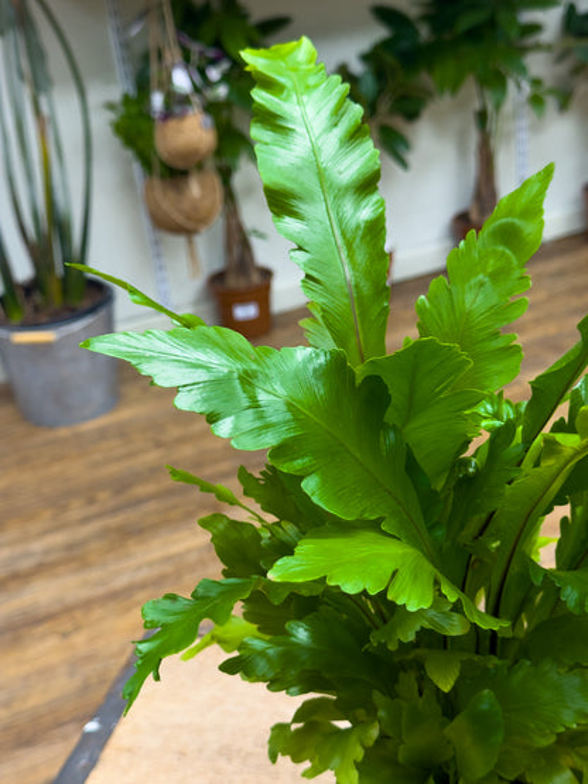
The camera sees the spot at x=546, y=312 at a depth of 2.74 meters.
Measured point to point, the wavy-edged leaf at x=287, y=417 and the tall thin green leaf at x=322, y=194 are 0.19 meters apart.
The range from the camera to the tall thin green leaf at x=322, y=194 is 1.09 meters.
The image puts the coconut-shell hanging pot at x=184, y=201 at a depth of 2.40 meters.
